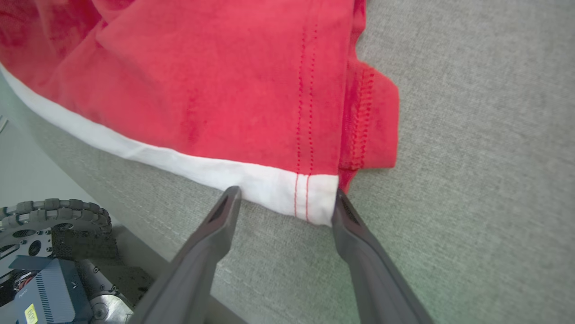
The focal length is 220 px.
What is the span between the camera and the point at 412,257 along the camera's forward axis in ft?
0.28

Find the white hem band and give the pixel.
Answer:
(202, 168)

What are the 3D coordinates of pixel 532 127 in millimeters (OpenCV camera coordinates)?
(99, -14, 83)

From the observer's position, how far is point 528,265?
0.08 meters

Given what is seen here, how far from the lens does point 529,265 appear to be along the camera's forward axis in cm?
7.6

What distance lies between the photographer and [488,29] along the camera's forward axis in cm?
9.5

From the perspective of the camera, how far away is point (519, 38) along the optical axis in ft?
0.30

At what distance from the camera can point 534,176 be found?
0.08 metres

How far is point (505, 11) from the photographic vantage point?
9.4cm

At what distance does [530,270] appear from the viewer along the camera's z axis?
7.6 centimetres
